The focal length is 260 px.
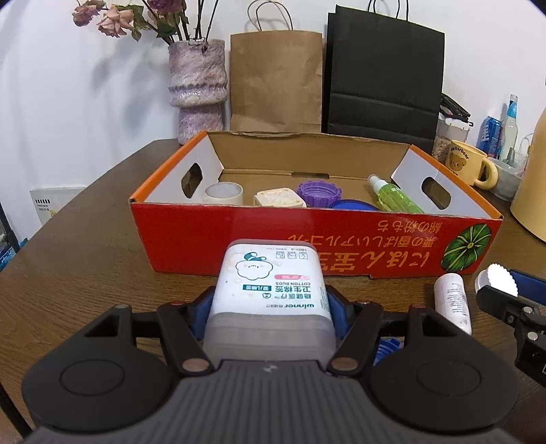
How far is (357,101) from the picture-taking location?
0.456 metres

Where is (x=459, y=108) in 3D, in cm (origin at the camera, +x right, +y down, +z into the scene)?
(47.2, -29.8, 45.6)

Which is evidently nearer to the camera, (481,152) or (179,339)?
(179,339)

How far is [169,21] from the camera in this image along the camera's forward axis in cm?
36.8

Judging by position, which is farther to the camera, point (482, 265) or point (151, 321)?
point (482, 265)

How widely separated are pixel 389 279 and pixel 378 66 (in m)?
0.441

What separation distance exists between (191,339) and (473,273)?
28.1cm

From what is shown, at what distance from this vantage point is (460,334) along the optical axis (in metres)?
0.062

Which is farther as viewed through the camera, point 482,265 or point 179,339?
point 482,265

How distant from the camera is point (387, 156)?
1.213 feet

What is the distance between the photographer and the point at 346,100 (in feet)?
1.500

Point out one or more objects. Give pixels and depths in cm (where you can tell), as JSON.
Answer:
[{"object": "white bottle", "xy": [452, 304], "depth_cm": 15.0}, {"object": "tape roll", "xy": [223, 194]}, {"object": "cream lid", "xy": [279, 199]}, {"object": "purple cap", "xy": [319, 193], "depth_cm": 29.9}, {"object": "blue lid", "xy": [351, 205]}, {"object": "cotton-bud tub", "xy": [269, 283], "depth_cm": 13.0}]

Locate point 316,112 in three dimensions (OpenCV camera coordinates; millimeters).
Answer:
(100, -253, 511)

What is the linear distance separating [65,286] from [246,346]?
208mm

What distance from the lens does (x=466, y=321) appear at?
0.133 m

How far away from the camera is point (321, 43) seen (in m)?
0.444

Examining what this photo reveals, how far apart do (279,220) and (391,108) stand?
45.0 cm

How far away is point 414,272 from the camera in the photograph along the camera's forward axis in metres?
0.203
